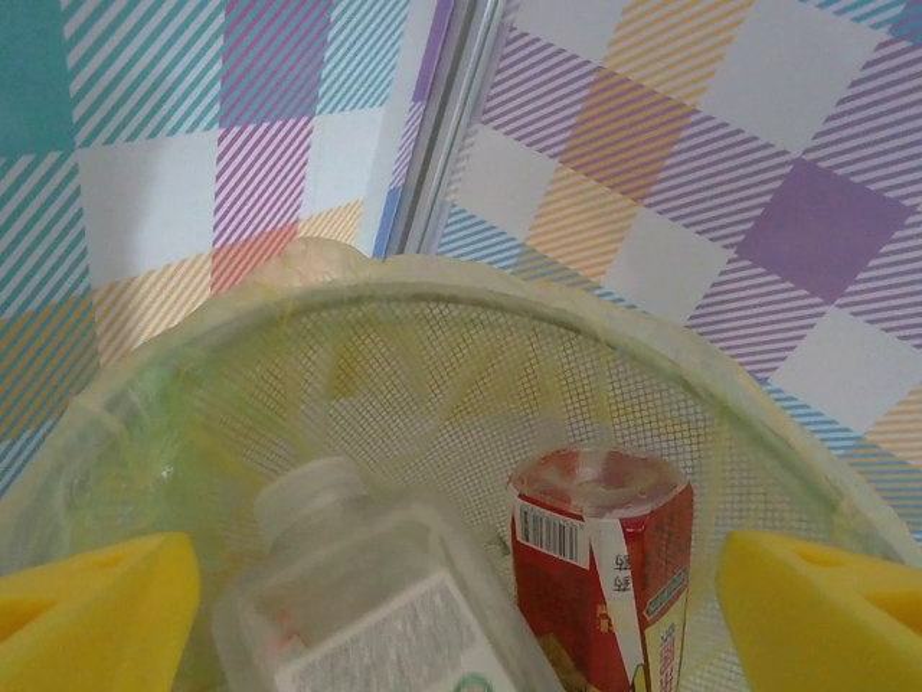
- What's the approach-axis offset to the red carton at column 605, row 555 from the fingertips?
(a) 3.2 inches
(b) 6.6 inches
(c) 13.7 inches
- (a)
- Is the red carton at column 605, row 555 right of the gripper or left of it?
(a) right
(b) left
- (a)
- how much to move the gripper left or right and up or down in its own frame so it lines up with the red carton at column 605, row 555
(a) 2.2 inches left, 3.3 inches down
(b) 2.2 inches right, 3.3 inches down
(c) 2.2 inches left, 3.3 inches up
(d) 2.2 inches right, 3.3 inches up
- (b)
